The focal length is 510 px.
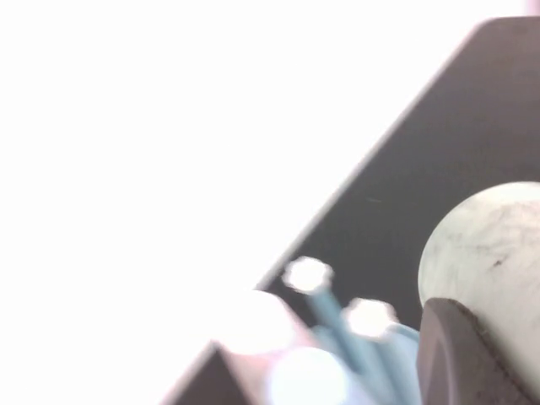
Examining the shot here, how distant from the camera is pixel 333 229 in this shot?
26.23 inches

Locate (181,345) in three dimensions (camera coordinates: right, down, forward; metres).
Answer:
(-0.100, 0.153, 0.570)

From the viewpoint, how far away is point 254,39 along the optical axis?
0.567 m

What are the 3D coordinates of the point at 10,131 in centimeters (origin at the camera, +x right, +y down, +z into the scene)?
(-20.7, -6.1, 41.0)

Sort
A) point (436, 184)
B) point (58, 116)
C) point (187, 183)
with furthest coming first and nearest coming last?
point (436, 184) > point (187, 183) > point (58, 116)

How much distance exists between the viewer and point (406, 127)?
2.594 ft

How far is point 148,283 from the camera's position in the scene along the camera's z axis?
1.721 feet

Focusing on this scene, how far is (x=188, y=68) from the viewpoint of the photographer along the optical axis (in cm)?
51.6

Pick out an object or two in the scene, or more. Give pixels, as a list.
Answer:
- cup (490, 240)

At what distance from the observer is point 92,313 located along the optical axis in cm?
48.5

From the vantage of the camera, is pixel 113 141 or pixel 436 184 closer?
pixel 113 141

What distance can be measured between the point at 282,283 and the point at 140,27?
323 millimetres

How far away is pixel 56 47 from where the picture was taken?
0.424 meters

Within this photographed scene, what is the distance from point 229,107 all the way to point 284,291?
8.73 inches

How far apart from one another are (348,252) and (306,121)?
172 mm

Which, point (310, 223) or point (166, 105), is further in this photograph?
point (310, 223)

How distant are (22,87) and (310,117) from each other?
0.342m

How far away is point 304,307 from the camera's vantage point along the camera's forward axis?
57.3 cm
